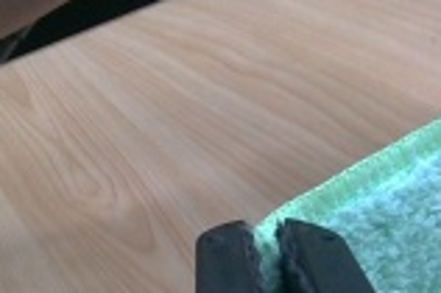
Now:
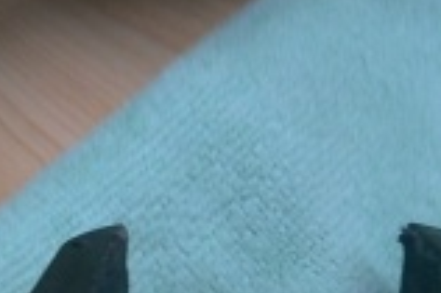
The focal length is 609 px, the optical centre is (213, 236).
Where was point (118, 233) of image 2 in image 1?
on the gripper
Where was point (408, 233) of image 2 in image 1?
on the gripper
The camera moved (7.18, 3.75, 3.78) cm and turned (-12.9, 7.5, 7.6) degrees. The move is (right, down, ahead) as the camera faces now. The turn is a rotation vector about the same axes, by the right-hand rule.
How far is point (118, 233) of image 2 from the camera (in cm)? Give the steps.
In image 1: it moves with the camera, so can't triangulate
Depth by eye ≈ 9.6 cm
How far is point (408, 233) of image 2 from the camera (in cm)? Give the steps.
In image 1: it moves with the camera, so can't triangulate
Depth by eye ≈ 9.2 cm
